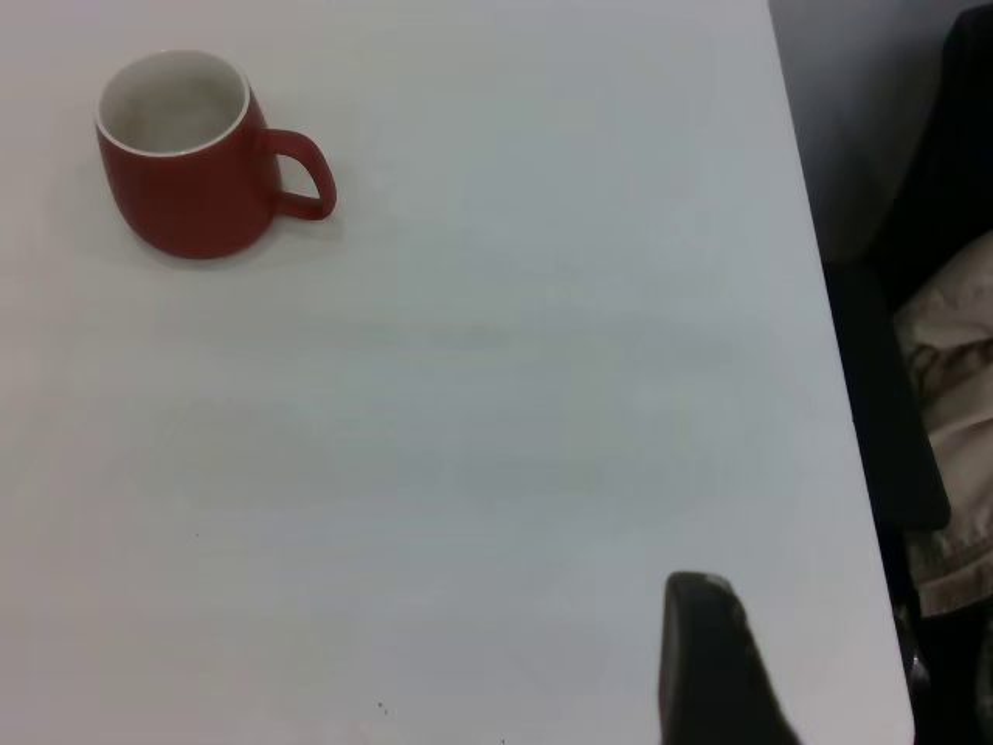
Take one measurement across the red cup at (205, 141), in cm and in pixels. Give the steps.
True size ≈ 11.5 cm
Edges: (171, 52), (246, 247)
Size in pixels = √((246 - 171)² + (247 - 52)²) = 209 px
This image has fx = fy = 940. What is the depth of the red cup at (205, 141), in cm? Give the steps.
Distance from the camera = focal length · true size / size in pixels = 940 · 11.5 / 209 = 51.7 cm
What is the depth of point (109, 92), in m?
0.52
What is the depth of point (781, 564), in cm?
49.8
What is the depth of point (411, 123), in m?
0.63
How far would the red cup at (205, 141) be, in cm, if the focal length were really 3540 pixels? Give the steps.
Distance from the camera = focal length · true size / size in pixels = 3540 · 11.5 / 209 = 194.8 cm
